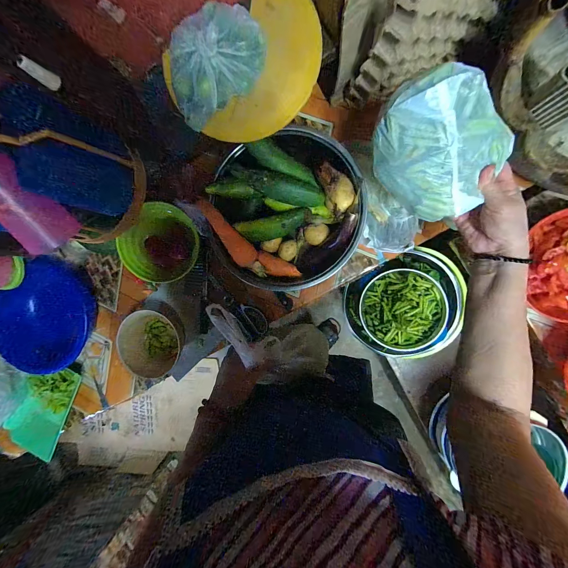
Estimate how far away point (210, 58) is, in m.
0.334
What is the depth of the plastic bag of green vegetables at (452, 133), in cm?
33.1
